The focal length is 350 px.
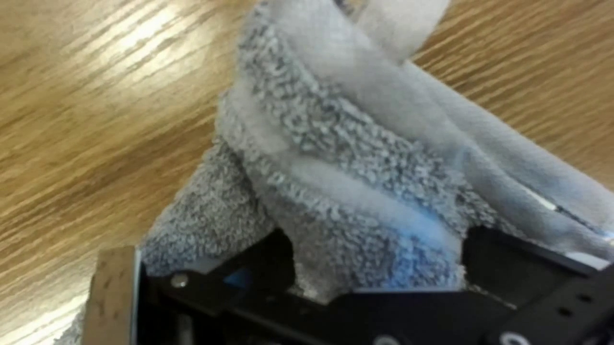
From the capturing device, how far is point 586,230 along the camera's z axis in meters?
0.130

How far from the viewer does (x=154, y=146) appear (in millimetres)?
131

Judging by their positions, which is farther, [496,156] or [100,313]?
[496,156]

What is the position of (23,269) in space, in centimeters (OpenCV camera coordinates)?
(-11.4, 3.9, 14.2)

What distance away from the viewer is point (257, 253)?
0.111m

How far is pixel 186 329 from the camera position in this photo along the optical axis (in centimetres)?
8.8

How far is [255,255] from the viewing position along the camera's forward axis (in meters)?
0.110

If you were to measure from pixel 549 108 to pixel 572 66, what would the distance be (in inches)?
0.64

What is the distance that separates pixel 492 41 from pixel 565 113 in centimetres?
4.0

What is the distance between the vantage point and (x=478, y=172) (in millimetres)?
125

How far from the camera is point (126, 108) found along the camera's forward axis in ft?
0.419

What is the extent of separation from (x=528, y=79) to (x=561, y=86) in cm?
1.3

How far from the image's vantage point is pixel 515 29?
0.124 m

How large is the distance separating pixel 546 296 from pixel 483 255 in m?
0.038

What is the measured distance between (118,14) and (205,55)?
0.104ft

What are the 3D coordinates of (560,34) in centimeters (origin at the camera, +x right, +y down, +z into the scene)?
(9.0, -4.9, 12.5)

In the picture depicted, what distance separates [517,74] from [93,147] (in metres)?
0.158

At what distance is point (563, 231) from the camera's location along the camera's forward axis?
0.424 ft

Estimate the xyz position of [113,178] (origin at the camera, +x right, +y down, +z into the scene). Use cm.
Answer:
(-7.4, 0.2, 13.4)

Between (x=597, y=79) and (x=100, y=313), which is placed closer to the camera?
(x=100, y=313)
